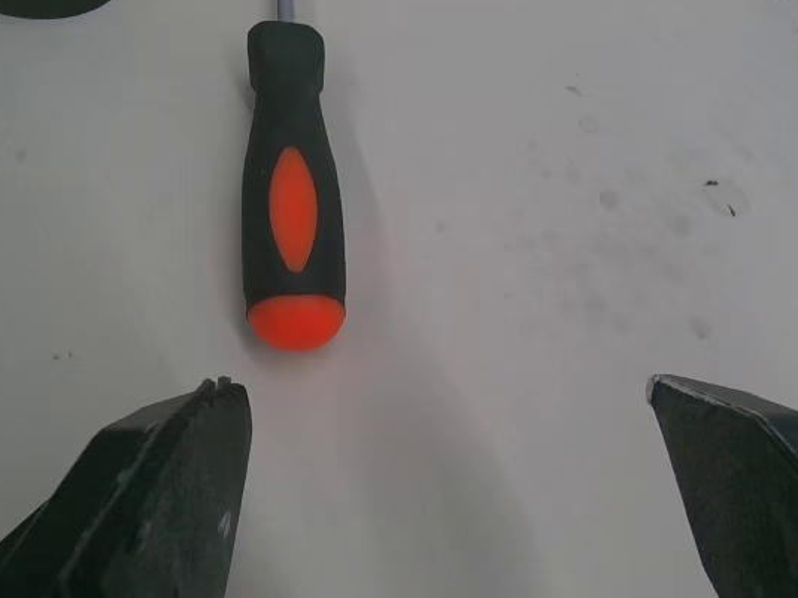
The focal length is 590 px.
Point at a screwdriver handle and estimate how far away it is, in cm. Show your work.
Position in the image: (293, 202)
Edges: (243, 187), (337, 184)
Size in the image = √((337 − 243)² + (187 − 184)²) = 94 px
True size ≈ 2.2 cm
Depth = focal length × true size / size in the image = 590 × 2.2 / 94 = 13.8 cm
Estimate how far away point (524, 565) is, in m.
0.131
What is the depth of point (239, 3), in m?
0.176
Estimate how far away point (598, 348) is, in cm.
16.1
